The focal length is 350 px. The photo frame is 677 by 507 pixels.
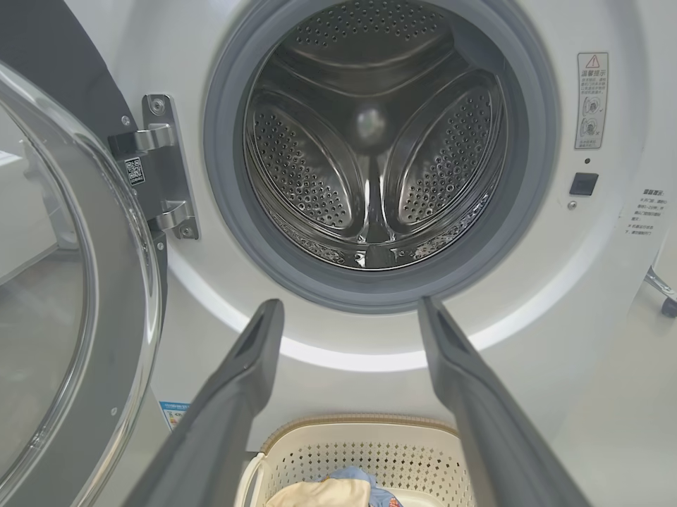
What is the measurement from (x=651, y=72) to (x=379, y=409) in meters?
0.452

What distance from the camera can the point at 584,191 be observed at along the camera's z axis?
0.334 meters

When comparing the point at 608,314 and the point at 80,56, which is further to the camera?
the point at 608,314

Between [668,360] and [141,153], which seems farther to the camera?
[668,360]

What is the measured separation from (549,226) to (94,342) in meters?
0.414

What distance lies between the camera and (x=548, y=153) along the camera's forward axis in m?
0.323

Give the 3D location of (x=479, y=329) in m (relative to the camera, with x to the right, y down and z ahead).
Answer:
(0.171, 0.094, 0.411)

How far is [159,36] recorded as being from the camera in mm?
277

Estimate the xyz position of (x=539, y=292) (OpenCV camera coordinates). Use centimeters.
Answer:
(22.7, 4.5, 38.2)

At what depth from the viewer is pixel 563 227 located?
0.353m

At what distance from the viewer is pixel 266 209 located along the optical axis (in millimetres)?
381

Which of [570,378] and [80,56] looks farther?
[570,378]

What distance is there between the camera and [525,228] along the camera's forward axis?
0.362 m

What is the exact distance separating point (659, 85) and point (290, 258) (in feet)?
1.222

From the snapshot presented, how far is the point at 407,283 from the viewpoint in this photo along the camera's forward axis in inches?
16.01

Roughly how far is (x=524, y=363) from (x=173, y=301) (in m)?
0.427

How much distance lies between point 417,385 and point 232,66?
40.3 cm

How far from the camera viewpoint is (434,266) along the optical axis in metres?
0.402

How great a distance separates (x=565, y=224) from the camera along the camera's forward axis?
35.2 cm

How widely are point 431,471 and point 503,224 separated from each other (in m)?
0.357

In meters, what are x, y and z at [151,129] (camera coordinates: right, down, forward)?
(-0.158, -0.106, 0.297)

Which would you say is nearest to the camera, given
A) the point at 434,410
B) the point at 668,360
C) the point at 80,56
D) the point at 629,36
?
the point at 80,56

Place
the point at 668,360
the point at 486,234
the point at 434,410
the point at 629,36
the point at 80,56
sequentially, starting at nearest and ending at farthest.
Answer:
1. the point at 80,56
2. the point at 629,36
3. the point at 486,234
4. the point at 434,410
5. the point at 668,360
